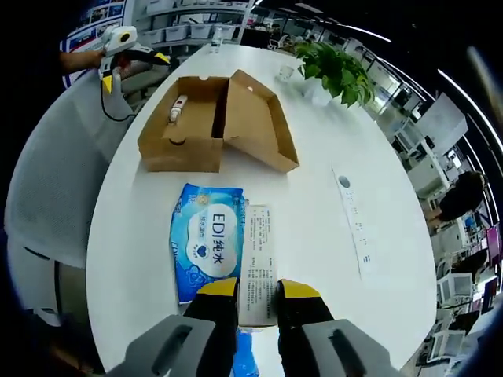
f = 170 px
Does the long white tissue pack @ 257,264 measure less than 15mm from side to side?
no
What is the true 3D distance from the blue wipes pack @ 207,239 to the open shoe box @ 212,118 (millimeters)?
330mm
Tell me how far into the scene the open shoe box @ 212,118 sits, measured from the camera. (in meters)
0.39m
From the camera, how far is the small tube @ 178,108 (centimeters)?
35cm
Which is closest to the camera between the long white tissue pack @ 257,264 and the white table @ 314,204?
the long white tissue pack
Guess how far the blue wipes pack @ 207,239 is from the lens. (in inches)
9in
